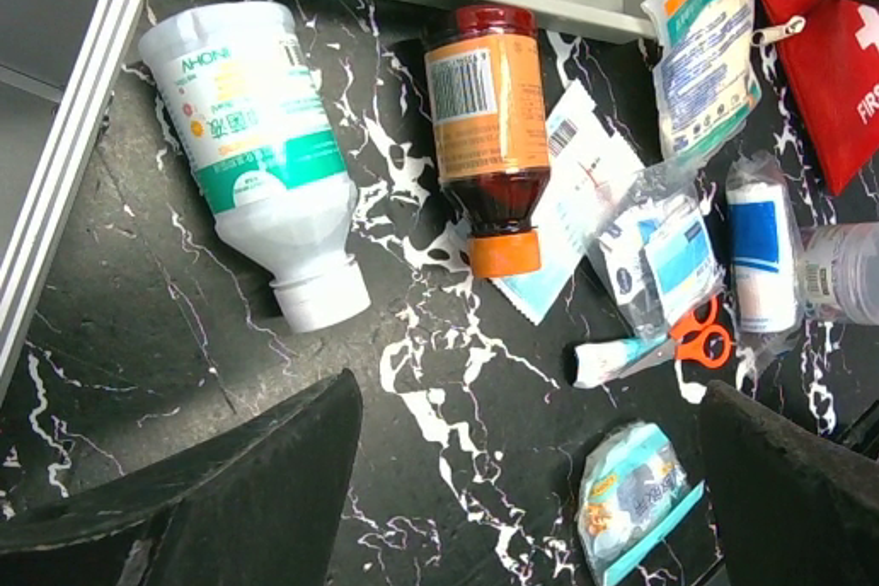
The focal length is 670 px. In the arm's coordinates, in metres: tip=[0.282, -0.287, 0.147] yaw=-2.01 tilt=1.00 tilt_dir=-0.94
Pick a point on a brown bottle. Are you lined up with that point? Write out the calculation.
Brown bottle: at (482, 62)
Where the gripper would land, going straight down: (326, 347)
Error right in the picture ~ 0.041 m
Error up in the picture ~ 0.102 m
Picture right, in the arm's axes = (cos(yaw), sin(yaw)) = (cos(-2.01), sin(-2.01)) = (-0.425, -0.905)
Picture up, in the arm's axes = (-sin(yaw), cos(yaw)) = (0.905, -0.425)
Move = error right * picture right + error up * picture up = 0.041 * (-0.425, -0.905) + 0.102 * (0.905, -0.425) = (0.075, -0.080) m
Target = tip + move = (0.282, -0.287) + (0.075, -0.080) = (0.357, -0.367) m
Distance to move = sqrt(0.075**2 + (-0.080)**2) = 0.110 m
Lined up (within 0.02 m)? 0.110 >= 0.02, so no
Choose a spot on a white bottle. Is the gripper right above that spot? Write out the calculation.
White bottle: at (229, 65)
Where the gripper would land, going straight down: (326, 347)
Error right in the picture ~ -0.043 m
Error up in the picture ~ 0.086 m
Picture right, in the arm's axes = (cos(yaw), sin(yaw)) = (cos(-2.01), sin(-2.01)) = (-0.425, -0.905)
Picture up, in the arm's axes = (-sin(yaw), cos(yaw)) = (0.905, -0.425)
Move = error right * picture right + error up * picture up = -0.043 * (-0.425, -0.905) + 0.086 * (0.905, -0.425) = (0.096, 0.002) m
Target = tip + move = (0.282, -0.287) + (0.096, 0.002) = (0.378, -0.285) m
Distance to move = sqrt(0.096**2 + 0.002**2) = 0.096 m
Lined up (within 0.02 m)? 0.096 >= 0.02, so no
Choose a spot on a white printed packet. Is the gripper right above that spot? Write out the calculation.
White printed packet: at (702, 11)
Where the gripper would land, going straight down: (326, 347)
Error right in the picture ~ 0.167 m
Error up in the picture ~ 0.153 m
Picture right, in the arm's axes = (cos(yaw), sin(yaw)) = (cos(-2.01), sin(-2.01)) = (-0.425, -0.905)
Picture up, in the arm's axes = (-sin(yaw), cos(yaw)) = (0.905, -0.425)
Move = error right * picture right + error up * picture up = 0.167 * (-0.425, -0.905) + 0.153 * (0.905, -0.425) = (0.067, -0.216) m
Target = tip + move = (0.282, -0.287) + (0.067, -0.216) = (0.349, -0.503) m
Distance to move = sqrt(0.067**2 + (-0.216)**2) = 0.226 m
Lined up (within 0.02 m)? 0.226 >= 0.02, so no
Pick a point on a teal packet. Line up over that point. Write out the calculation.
Teal packet: at (637, 496)
Where the gripper would land, going straight down: (326, 347)
Error right in the picture ~ 0.152 m
Error up in the picture ~ -0.082 m
Picture right, in the arm's axes = (cos(yaw), sin(yaw)) = (cos(-2.01), sin(-2.01)) = (-0.425, -0.905)
Picture up, in the arm's axes = (-sin(yaw), cos(yaw)) = (0.905, -0.425)
Move = error right * picture right + error up * picture up = 0.152 * (-0.425, -0.905) + (-0.082) * (0.905, -0.425) = (-0.139, -0.103) m
Target = tip + move = (0.282, -0.287) + (-0.139, -0.103) = (0.143, -0.390) m
Distance to move = sqrt((-0.139)**2 + (-0.103)**2) = 0.173 m
Already lined up (within 0.02 m)? 0.173 >= 0.02, so no
